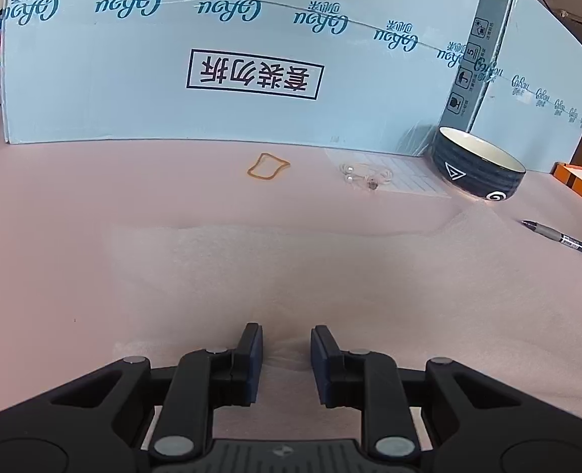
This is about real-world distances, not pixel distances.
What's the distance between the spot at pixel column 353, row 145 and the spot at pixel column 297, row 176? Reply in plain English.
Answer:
Close to 12.3 centimeters.
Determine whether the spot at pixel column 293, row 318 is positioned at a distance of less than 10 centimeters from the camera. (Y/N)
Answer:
N
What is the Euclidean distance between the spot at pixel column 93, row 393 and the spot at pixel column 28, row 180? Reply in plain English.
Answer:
It comes to 22.6 centimeters.
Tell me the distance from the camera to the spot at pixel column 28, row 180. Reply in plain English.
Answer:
Somewhere near 22.9 centimeters.
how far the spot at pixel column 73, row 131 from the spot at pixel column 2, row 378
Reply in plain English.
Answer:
I get 24.8 centimeters.
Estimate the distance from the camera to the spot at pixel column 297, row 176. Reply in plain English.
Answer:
Depth: 32.0 centimeters.
